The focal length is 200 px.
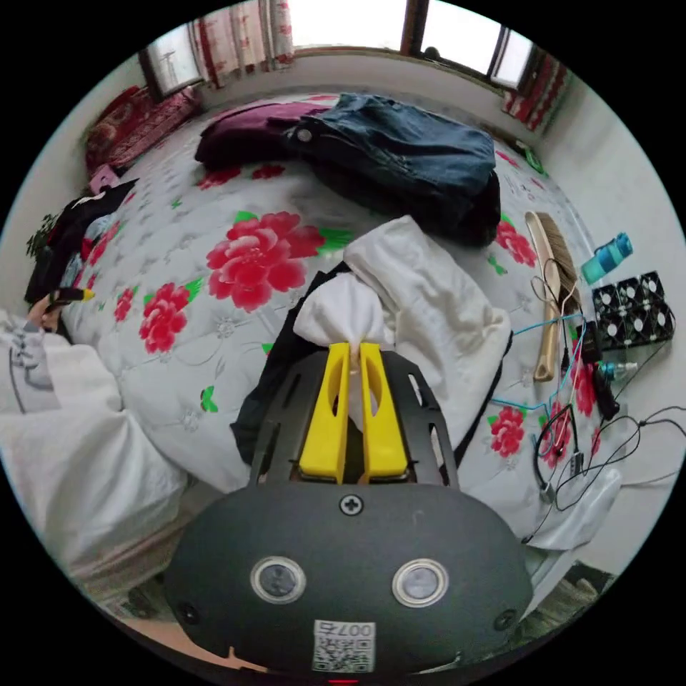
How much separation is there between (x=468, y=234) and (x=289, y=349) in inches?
15.54

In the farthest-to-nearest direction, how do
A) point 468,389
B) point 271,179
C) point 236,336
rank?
point 271,179
point 236,336
point 468,389

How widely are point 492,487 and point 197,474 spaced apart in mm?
511

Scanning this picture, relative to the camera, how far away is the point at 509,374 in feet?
0.95

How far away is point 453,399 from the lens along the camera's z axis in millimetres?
238

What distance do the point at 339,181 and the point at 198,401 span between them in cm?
49.3

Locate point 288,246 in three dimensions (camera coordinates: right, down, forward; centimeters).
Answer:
(-10.4, -19.1, 33.4)

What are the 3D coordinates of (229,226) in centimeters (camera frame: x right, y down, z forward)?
(-25.0, -26.7, 34.8)

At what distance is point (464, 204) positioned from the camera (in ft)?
0.74

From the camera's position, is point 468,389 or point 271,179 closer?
point 468,389

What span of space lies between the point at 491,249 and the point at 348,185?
0.35m

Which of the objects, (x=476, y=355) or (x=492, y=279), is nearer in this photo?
(x=476, y=355)

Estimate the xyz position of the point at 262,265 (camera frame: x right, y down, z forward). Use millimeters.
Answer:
(-147, -151, 324)

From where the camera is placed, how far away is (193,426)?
0.26 metres

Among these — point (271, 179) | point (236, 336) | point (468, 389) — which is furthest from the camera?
point (271, 179)

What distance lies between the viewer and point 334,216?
35.3 centimetres

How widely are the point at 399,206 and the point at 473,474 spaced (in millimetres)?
493

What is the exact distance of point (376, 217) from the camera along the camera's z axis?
0.35 meters

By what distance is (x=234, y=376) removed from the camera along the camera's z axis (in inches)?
11.01

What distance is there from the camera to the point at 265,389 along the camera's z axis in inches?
10.27

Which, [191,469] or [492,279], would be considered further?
[492,279]

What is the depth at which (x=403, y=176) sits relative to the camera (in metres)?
0.23

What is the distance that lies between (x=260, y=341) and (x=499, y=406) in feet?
1.35
